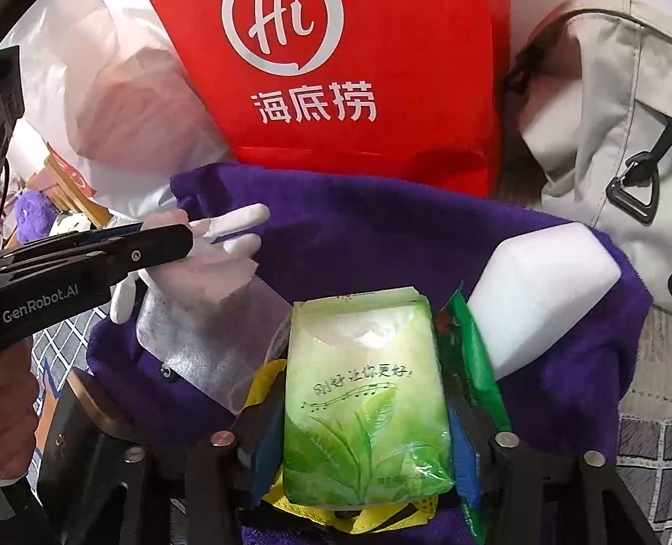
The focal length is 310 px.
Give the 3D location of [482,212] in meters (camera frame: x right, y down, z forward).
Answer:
(0.085, -0.037, 0.166)

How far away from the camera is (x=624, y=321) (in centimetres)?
9.9

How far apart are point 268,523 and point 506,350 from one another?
0.122 meters

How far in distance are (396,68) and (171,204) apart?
9.79 inches

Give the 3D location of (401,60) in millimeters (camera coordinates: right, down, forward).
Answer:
(30, -111, 130)

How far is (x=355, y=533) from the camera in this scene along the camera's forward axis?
8.7 cm

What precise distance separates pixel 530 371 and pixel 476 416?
0.266ft

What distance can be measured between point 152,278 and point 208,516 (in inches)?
5.45

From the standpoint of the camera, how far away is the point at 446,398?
91 millimetres

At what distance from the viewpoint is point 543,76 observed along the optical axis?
0.464ft

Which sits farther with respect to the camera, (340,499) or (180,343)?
(180,343)

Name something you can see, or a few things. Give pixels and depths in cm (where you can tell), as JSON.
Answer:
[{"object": "white foam block", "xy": [540, 285], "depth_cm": 7.8}, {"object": "green packet", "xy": [475, 360], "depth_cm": 10.8}, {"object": "green tissue pack", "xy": [364, 401], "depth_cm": 9.0}, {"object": "grey Nike bag", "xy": [651, 159]}]

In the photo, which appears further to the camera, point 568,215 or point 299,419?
point 568,215

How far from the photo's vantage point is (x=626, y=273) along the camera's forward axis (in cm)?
11.0

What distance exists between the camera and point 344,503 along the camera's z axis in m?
0.074

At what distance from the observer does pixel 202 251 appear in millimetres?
178

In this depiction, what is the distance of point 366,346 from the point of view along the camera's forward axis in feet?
0.335
